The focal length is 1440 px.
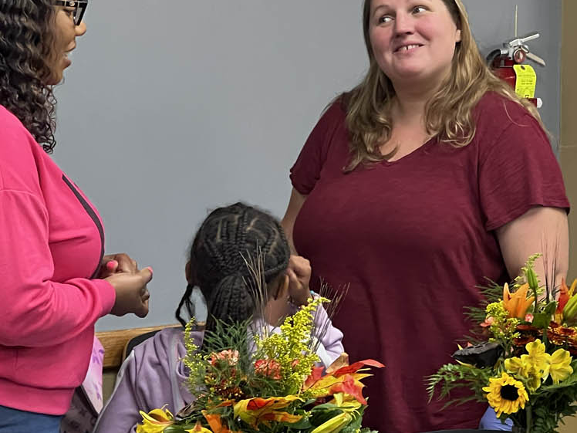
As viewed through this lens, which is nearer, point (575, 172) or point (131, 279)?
point (131, 279)

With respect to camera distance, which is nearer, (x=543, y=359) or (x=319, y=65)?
(x=543, y=359)

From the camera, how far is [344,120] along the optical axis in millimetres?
3489

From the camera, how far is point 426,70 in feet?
10.7

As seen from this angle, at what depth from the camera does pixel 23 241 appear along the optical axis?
2.39m

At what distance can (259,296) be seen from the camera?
8.63 ft

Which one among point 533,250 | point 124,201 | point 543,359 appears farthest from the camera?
point 124,201

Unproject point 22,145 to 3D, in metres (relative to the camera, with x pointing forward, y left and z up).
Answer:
(2.44, 0.45, 0.12)

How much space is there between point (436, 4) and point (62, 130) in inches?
49.8

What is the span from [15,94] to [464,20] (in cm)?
121

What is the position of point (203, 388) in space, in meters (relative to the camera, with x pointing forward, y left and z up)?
(2.03, 0.12, -0.24)

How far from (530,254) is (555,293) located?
1.72 feet

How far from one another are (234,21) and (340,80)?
16.1 inches

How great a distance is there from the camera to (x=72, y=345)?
2.63 metres

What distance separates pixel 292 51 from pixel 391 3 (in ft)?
3.89

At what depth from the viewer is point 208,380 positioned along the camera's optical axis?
201cm

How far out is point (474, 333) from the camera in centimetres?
261

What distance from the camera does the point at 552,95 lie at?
494 cm

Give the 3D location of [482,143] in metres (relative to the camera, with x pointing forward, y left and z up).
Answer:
(3.23, -0.43, 0.16)

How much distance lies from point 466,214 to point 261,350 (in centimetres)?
129

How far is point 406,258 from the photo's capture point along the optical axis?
3.23 metres

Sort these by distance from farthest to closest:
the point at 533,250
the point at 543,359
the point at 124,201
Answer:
the point at 124,201, the point at 533,250, the point at 543,359

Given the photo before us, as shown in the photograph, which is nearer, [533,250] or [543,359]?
[543,359]
